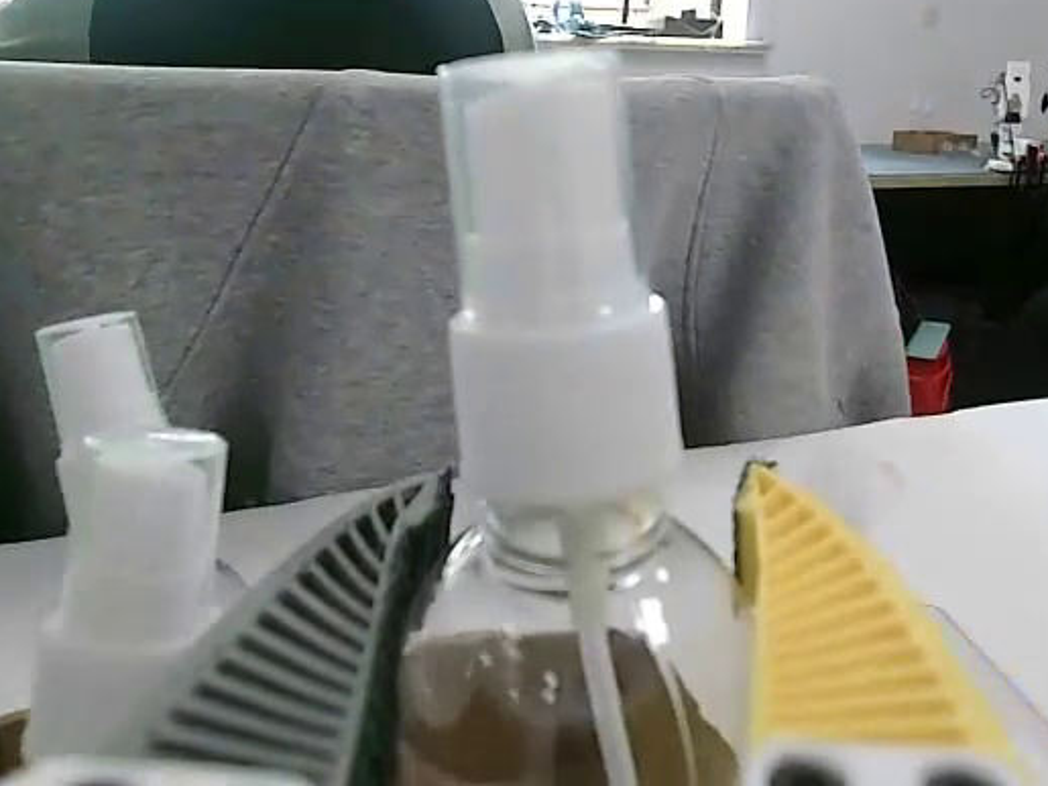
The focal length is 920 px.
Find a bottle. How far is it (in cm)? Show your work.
Pixel: (133, 607)
Opposite edges: (64, 588), (208, 606)
Apparent span = sqrt((208 - 64)**2 + (606 - 588)**2) = 145 px
Physical span ~ 1.9 cm
Distance from the camera = focal length * physical span / apparent span = 920 * 1.9 / 145 = 12.1 cm
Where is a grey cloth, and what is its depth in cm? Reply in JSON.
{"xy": [255, 210], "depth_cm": 38.7}
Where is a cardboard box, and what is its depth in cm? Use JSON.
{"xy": [914, 143], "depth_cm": 213.5}
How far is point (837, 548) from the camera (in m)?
0.10
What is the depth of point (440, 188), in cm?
40.2
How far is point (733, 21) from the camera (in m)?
2.33
